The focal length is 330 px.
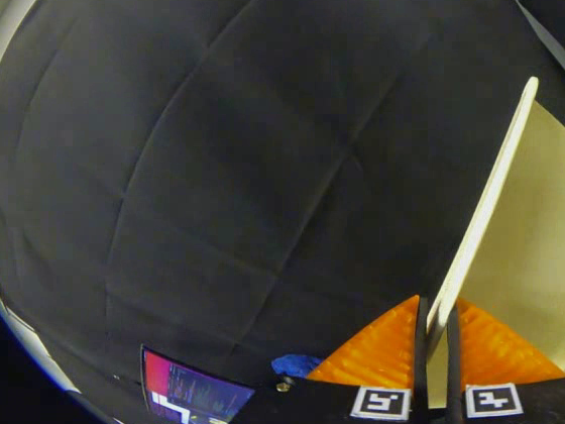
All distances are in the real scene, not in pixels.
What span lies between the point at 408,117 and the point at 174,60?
504mm

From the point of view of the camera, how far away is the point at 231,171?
2.138 feet

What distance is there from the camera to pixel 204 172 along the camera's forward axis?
0.653 metres

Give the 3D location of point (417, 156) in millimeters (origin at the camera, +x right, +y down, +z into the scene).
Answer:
(274, -130, 628)

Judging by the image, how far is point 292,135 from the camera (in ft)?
2.052

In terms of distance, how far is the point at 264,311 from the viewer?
2.520 ft

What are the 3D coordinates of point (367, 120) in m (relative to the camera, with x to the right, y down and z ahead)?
(0.160, -0.204, 0.609)

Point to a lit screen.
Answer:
[191,403]

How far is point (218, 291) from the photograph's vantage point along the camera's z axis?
0.750m

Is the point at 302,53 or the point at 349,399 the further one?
the point at 302,53

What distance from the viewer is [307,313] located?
30.30 inches

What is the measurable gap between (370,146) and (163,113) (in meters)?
0.432

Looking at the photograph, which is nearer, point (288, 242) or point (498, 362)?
point (498, 362)

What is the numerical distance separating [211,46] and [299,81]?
200mm

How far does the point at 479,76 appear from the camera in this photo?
54.5 cm

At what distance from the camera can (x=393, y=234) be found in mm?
693

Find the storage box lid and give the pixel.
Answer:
(490, 204)

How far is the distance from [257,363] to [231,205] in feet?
1.664

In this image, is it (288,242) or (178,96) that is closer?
(178,96)
